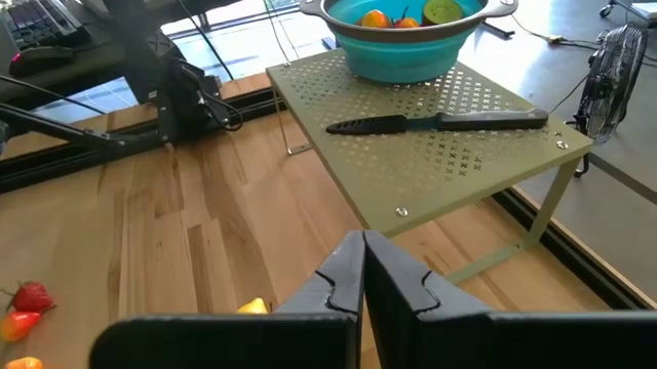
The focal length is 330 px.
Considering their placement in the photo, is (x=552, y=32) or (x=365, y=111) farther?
(x=552, y=32)

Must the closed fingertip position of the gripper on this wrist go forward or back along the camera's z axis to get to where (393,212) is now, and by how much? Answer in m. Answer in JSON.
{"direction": "forward", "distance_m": 0.156}

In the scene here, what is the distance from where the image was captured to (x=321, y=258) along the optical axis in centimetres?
41.3

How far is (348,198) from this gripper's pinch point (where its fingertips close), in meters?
0.176

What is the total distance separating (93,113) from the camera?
716 mm

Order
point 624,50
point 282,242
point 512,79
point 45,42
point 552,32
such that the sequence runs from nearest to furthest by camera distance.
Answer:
point 282,242, point 45,42, point 624,50, point 512,79, point 552,32

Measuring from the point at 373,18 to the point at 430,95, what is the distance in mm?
114

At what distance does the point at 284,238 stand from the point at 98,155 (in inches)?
15.67

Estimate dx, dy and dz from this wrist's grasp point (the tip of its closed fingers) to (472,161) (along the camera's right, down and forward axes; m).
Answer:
(0.114, -0.039, 0.191)

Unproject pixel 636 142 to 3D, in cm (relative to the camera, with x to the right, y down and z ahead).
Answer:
(162.2, -22.1, 176.3)

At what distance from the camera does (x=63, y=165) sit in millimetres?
568

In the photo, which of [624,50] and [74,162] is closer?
[74,162]

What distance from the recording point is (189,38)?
10.604 feet

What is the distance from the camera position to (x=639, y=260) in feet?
4.224

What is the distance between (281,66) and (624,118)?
229.4cm

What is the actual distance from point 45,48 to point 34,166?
0.327m

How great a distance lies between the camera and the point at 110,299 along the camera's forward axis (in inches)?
15.45

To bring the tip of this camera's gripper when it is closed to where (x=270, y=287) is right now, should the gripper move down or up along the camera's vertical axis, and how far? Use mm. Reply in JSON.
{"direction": "down", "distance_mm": 104}

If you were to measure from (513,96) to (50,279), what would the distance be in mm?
605

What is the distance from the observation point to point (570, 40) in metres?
2.612

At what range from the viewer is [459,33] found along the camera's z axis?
1.093ft

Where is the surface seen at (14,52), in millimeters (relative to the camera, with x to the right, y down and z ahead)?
(-735, -301, 753)

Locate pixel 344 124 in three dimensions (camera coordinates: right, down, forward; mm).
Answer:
(10, -62, 346)

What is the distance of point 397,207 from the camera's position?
0.884 ft

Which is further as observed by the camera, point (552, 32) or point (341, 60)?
point (552, 32)

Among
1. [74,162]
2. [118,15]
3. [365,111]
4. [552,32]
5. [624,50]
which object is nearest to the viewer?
[365,111]

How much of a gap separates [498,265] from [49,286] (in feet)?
1.811
